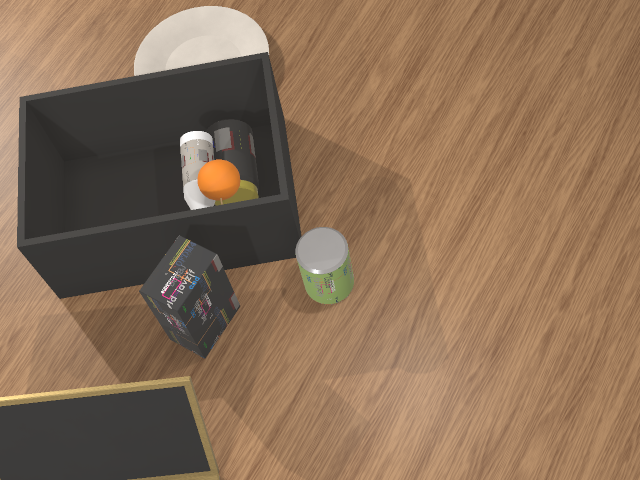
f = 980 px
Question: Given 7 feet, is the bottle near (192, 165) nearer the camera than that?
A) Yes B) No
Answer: A)

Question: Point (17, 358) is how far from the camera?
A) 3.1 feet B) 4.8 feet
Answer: B)

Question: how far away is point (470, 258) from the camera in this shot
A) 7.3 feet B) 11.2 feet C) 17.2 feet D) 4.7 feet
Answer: D)

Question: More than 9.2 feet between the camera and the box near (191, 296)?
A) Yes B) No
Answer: B)

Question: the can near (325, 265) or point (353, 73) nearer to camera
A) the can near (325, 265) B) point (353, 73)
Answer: A)

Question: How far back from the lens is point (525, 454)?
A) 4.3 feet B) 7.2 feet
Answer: A)

